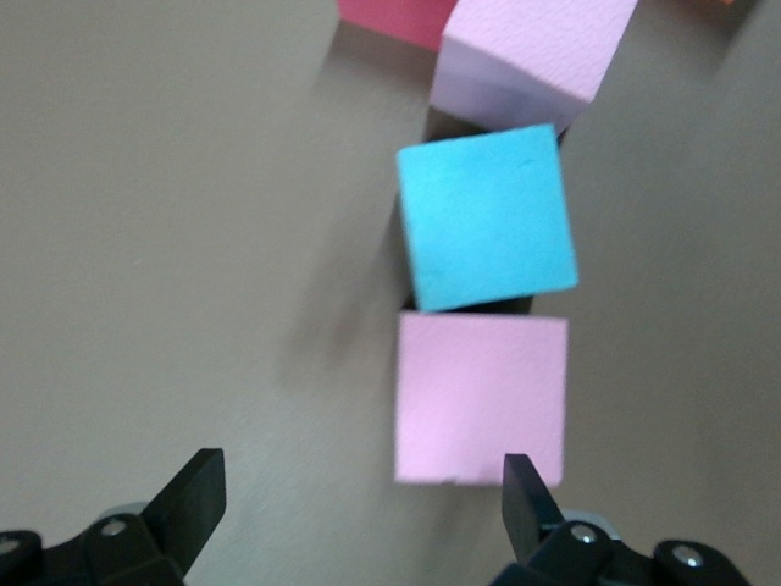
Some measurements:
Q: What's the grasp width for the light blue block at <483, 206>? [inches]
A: About 2.3 in.
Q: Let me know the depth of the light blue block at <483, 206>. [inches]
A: About 6.9 in.
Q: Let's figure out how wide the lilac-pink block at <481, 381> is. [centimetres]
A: About 6.0 cm.
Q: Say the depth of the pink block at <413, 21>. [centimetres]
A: About 21.6 cm.
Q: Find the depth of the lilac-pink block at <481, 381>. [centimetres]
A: About 17.0 cm.
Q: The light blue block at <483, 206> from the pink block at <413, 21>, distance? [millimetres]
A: About 105 mm.
